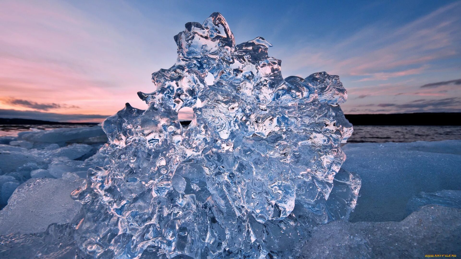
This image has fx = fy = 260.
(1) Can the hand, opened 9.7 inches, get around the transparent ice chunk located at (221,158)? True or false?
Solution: false
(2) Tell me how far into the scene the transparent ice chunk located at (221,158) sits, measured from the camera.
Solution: around 48.6 centimetres
